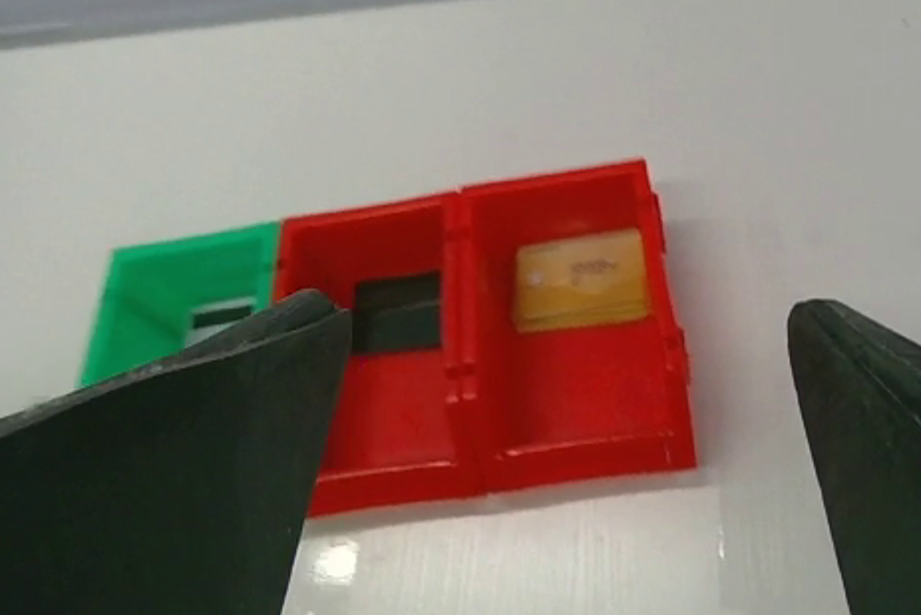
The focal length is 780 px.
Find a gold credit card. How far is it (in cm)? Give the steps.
Position in the image: (585, 281)
Edge pixels: (573, 239), (583, 324)
Size in pixels = sqrt((583 - 573)^2 + (324 - 239)^2) = 86 px
True size: about 5.8 cm
Distance from the camera = focal length * true size / size in pixels = 780 * 5.8 / 86 = 52.6 cm
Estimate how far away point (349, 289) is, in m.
0.541
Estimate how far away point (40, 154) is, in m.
0.679
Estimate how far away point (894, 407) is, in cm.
10.0
